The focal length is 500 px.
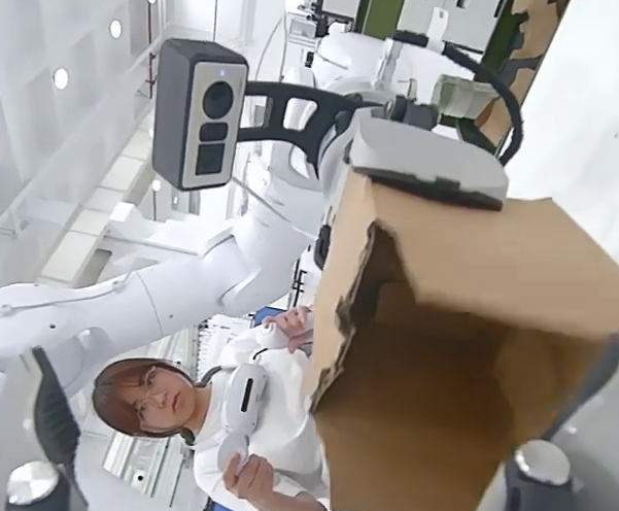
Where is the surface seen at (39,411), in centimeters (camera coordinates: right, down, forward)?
(-5.6, 3.2, 9.5)

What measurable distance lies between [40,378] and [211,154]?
177 mm

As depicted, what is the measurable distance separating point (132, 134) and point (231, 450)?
6469 millimetres

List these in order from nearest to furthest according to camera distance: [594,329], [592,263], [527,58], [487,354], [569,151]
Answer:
1. [594,329]
2. [592,263]
3. [487,354]
4. [569,151]
5. [527,58]

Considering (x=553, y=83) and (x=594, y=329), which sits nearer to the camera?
(x=594, y=329)

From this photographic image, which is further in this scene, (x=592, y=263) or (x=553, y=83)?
(x=553, y=83)

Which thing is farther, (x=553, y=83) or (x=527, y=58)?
(x=527, y=58)

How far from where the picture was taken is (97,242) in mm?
5561

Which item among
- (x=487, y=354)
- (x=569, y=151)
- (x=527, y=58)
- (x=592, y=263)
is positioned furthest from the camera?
(x=527, y=58)

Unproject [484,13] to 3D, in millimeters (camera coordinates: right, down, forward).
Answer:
(520, -722, 1559)

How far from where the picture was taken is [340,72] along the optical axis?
0.357 metres

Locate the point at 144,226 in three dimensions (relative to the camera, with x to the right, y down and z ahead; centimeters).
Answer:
(-201.8, -33.7, 599.8)

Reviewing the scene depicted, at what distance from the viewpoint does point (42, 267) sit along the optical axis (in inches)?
205.81

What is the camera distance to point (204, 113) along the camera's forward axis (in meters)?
0.247

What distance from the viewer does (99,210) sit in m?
5.870

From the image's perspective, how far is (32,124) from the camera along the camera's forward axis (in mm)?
5156

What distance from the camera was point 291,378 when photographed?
1012 millimetres

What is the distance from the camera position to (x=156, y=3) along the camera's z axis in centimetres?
667.4

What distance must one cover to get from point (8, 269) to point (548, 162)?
18.044 feet

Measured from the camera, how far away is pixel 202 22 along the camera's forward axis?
262.37 inches

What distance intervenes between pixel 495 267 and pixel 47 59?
6007mm

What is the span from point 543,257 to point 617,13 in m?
0.394

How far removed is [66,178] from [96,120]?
851 millimetres
